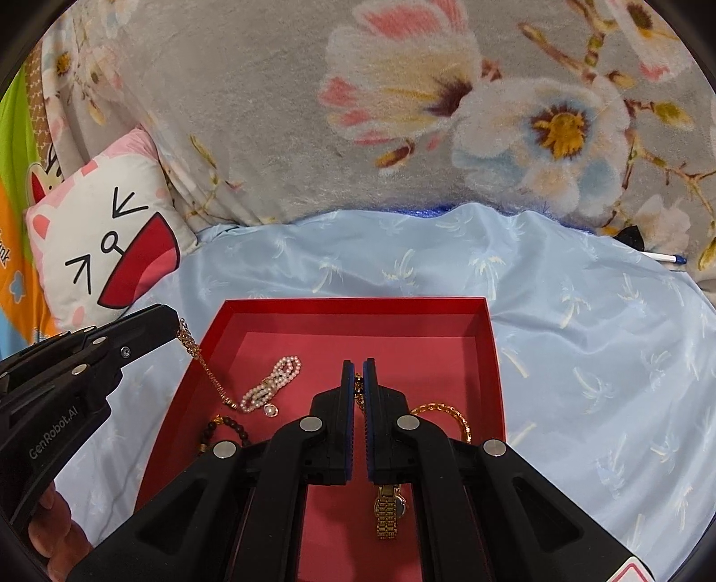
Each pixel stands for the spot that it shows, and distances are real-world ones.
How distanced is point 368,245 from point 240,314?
16.0 cm

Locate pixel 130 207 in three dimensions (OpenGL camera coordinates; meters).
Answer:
(-0.389, 0.158, -0.330)

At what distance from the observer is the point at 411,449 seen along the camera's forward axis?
7.1 cm

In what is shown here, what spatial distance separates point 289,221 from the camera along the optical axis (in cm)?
42.7

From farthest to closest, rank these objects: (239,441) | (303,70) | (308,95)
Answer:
(308,95), (303,70), (239,441)

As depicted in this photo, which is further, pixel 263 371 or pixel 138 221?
pixel 138 221

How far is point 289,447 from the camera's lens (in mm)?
67

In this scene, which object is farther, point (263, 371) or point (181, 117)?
point (181, 117)

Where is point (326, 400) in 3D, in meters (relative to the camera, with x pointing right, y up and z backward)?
(-0.012, -0.035, -0.093)

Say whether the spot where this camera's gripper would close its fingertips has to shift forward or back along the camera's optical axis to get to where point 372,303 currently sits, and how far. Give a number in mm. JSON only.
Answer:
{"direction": "forward", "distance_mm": 95}

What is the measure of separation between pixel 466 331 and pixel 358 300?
0.318 ft

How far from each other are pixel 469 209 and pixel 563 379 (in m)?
0.207

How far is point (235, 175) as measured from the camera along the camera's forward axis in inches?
14.45

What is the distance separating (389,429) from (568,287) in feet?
0.801

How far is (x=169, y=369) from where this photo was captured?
0.264 m

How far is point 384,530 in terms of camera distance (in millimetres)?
131

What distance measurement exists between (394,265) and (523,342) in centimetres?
14.8

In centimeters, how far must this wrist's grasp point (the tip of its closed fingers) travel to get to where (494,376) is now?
9.4

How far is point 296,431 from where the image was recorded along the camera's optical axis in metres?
0.074

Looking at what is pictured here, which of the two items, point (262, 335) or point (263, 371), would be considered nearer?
point (263, 371)

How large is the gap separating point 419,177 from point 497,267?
0.146 m

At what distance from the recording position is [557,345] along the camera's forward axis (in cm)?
19.9

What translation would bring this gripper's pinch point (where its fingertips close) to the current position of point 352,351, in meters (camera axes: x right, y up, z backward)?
(-0.008, -0.009, -0.116)

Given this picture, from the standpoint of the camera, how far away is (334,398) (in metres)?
0.095

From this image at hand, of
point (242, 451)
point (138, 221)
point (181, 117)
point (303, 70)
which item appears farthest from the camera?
point (138, 221)

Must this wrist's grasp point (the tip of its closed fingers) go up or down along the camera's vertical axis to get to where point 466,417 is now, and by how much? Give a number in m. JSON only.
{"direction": "down", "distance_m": 0.051}

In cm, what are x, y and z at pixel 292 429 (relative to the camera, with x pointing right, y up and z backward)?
(-2.0, -3.8, -7.5)
